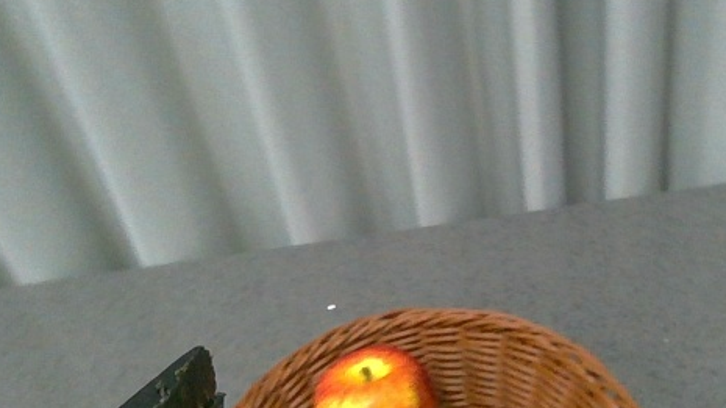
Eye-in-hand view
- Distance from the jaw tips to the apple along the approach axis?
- ~16.3 centimetres
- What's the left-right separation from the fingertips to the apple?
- 2.8 centimetres to the left
